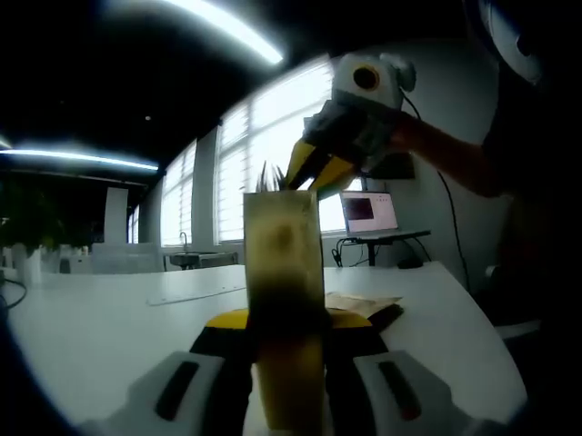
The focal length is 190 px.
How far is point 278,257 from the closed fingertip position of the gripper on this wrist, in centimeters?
4.8

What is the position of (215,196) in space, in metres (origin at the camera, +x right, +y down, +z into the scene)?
(-1.108, -0.357, 2.687)

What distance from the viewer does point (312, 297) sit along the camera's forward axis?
0.087 metres

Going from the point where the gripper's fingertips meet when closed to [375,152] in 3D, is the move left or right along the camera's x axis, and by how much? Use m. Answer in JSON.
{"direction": "right", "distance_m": 0.088}

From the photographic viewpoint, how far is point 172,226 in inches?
142.90

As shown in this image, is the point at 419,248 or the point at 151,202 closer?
the point at 419,248

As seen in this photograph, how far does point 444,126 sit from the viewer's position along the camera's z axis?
3.105 ft

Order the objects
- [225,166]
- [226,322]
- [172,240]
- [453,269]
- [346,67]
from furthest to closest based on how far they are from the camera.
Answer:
[172,240] > [225,166] > [453,269] > [346,67] > [226,322]

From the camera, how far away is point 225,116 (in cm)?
278.3

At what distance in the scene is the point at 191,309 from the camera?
1.123 feet

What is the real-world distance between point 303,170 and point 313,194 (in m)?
0.082

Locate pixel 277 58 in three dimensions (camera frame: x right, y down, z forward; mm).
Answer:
(-145, -1783, 1557)

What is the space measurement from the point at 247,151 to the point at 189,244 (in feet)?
6.494

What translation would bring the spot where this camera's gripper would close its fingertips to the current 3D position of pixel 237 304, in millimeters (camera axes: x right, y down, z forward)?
(-117, 139, 270)

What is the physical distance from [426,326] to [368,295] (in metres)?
0.200

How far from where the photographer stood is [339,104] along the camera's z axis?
0.603 feet

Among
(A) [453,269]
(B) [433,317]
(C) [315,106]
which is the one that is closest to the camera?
(B) [433,317]

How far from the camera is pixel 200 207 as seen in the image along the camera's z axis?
291.4cm

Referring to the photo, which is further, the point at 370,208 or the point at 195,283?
the point at 370,208

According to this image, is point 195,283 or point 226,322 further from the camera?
point 195,283

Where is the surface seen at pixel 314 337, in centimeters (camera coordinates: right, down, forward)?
(1.2, 5.8, 8.3)

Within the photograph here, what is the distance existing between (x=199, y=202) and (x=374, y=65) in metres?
3.254

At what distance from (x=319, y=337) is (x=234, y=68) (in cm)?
304.6

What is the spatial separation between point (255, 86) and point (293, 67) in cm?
68.4

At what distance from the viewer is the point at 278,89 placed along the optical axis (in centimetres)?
208.2

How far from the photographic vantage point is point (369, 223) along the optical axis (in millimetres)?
1033

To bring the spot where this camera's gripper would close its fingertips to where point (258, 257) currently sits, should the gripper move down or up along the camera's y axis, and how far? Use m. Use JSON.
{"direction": "up", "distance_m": 0.033}
